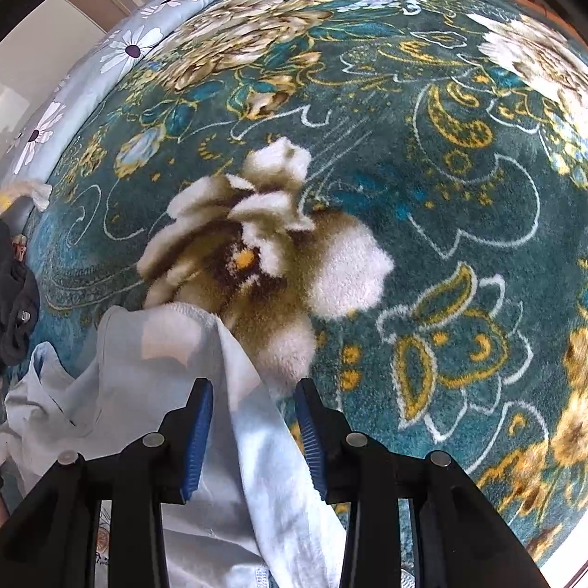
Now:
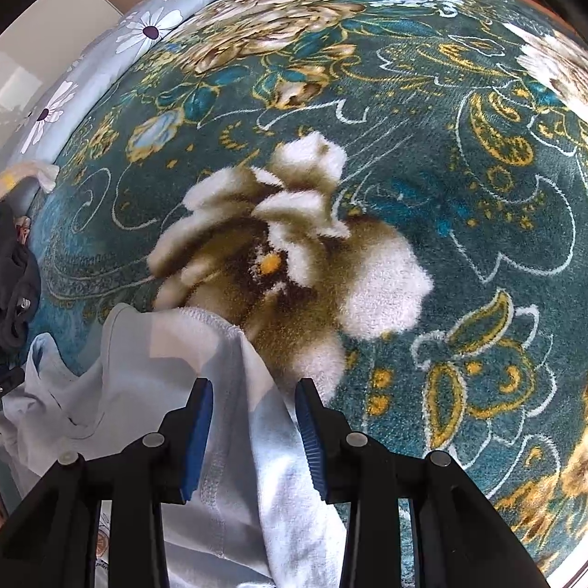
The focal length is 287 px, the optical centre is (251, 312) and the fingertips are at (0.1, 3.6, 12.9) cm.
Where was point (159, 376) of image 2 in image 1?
[150, 369]
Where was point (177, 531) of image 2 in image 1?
[171, 514]
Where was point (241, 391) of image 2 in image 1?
[222, 375]
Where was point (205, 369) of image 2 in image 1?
[191, 361]
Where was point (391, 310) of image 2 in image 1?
[355, 290]
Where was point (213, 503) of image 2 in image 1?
[202, 483]
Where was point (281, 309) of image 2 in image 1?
[255, 298]
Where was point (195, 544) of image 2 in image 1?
[187, 527]
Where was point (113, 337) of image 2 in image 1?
[107, 338]
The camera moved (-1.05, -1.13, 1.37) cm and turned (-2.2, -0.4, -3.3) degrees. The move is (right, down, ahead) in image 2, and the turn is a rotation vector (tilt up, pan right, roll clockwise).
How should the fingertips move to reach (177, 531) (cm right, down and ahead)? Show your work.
Same point in image 1: (171, 514)
Lens distortion: too large to triangulate
Estimated depth ≈ 11.5 cm
Right of the camera ≈ -3.9 cm
Down from the camera ≈ 11.5 cm
Offset = (right, down, depth) − fingertips = (-3.9, 11.5, 11.5) − (0.1, 3.6, 12.9) = (-4.0, 7.9, -1.4) cm
Between the fingers? no
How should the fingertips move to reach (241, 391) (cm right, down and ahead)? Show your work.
Same point in image 1: (222, 375)
Lens distortion: small
Without the rotation = (222, 375) rotated by (2.2, 0.4, 3.3) degrees = (221, 362)
Parallax in y = 362 − 391 = -29 px
Pixels from centre = 362 − 312 = 50 px
Depth = (focal length × move down − pixels from centre × move ahead) / parallax = (287 × (-1.13) − 50 × 1.37) / (-29) = (-324.31 − 68.5) / (-29) = -392.81 / (-29) = 13.5 cm
Right of the camera = (x − centre x) × depth / focal length = (241 − 251) × 13.5 / 287 = -0.5 cm
Down from the camera = (y − centre y) × depth / focal length = (391 − 312) × 13.5 / 287 = 3.7 cm
Offset = (right, down, depth) − fingertips = (-0.5, 3.7, 13.5) − (0.1, 3.6, 12.9) = (-0.6, 0.1, 0.6) cm
Between the fingers? maybe
